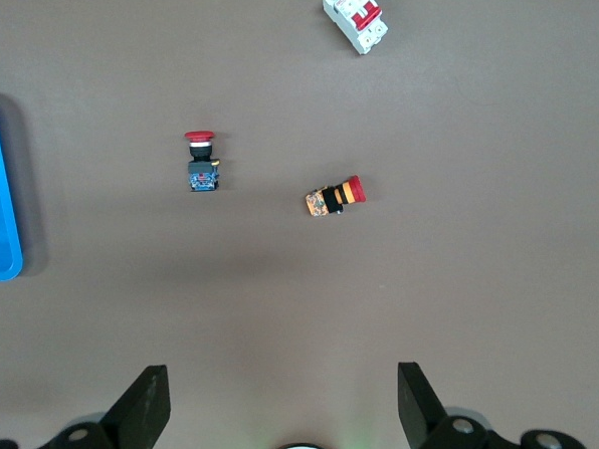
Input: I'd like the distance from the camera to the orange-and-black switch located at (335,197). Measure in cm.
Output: 52.3 centimetres or so.
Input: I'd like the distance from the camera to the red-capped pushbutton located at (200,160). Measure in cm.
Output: 52.1 centimetres or so.
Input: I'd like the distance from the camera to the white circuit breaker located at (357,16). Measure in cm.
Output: 43.2 centimetres or so.
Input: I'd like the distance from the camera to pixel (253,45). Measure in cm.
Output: 50.6 centimetres or so.
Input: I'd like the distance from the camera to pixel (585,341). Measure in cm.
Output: 59.0 centimetres or so.
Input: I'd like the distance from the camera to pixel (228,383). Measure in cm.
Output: 63.2 centimetres or so.
